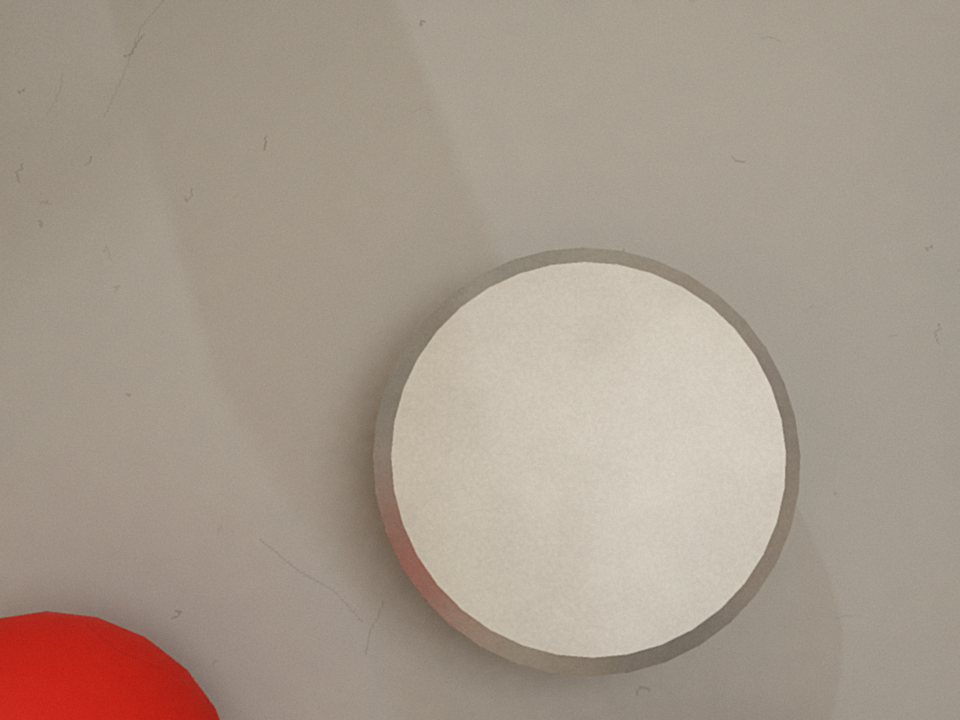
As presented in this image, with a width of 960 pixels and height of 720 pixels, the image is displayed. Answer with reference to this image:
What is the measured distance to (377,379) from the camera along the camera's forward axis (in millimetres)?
249

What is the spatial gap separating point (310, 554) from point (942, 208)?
0.167 m

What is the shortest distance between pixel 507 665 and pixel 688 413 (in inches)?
2.84

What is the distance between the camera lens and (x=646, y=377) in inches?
8.40

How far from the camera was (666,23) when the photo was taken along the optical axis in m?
0.261

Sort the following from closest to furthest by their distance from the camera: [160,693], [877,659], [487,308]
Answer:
[160,693] → [487,308] → [877,659]

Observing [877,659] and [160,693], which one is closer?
[160,693]

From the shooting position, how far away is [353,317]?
0.251 meters

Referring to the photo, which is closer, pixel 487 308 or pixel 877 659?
pixel 487 308

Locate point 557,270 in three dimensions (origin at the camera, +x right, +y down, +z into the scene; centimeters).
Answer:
(1.6, -1.8, 21.7)

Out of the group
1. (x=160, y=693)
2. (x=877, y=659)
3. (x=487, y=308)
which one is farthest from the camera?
(x=877, y=659)

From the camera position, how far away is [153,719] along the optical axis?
189 millimetres

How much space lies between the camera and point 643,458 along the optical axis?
0.211 metres

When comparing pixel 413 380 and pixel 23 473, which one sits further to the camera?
pixel 23 473

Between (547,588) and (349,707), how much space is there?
0.061 metres

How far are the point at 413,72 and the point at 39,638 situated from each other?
0.150 meters

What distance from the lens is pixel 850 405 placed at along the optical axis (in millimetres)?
248

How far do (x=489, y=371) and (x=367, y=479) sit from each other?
49mm

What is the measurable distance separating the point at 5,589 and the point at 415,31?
0.525 ft

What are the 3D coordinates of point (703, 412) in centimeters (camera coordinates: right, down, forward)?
(4.4, 1.0, 21.2)

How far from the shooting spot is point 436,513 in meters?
0.210

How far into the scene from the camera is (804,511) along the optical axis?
9.62 inches

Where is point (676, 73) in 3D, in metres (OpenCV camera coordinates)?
(0.047, -0.069, 0.259)
